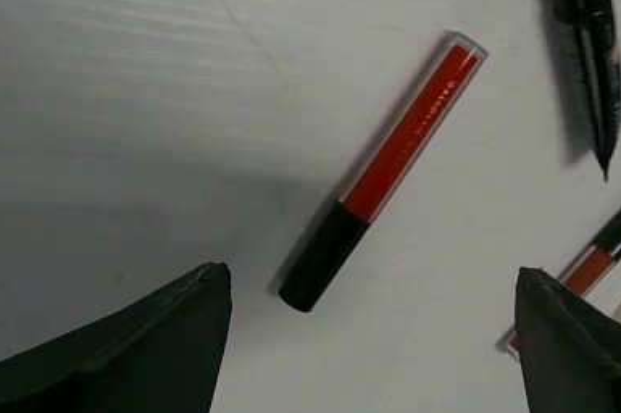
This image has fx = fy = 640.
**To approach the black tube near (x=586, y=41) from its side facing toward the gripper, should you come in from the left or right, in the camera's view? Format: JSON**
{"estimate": "left"}

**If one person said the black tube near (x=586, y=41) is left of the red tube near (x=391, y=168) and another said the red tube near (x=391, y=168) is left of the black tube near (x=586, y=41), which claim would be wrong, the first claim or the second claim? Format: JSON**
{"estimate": "the first claim"}

